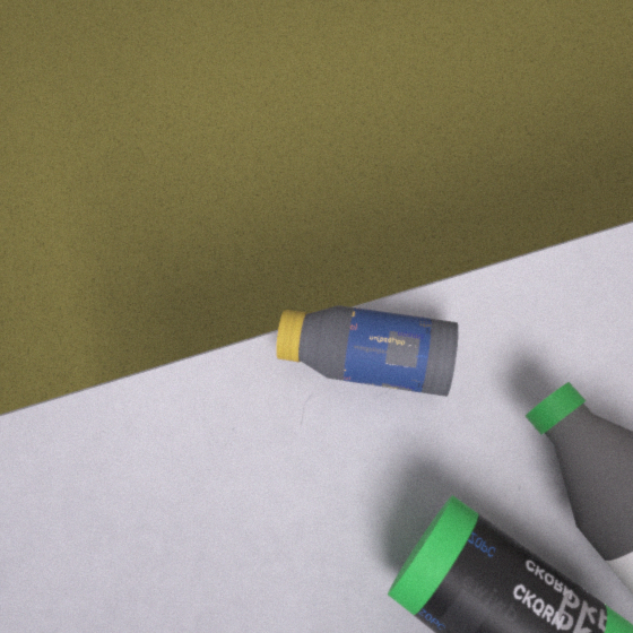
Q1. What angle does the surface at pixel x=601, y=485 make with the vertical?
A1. 43 degrees

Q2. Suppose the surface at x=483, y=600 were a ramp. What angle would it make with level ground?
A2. 13 degrees

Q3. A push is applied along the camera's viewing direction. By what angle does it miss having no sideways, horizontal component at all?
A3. 24 degrees

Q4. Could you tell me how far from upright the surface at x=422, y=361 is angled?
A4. 60 degrees

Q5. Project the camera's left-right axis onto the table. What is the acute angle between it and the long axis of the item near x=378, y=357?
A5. 10 degrees

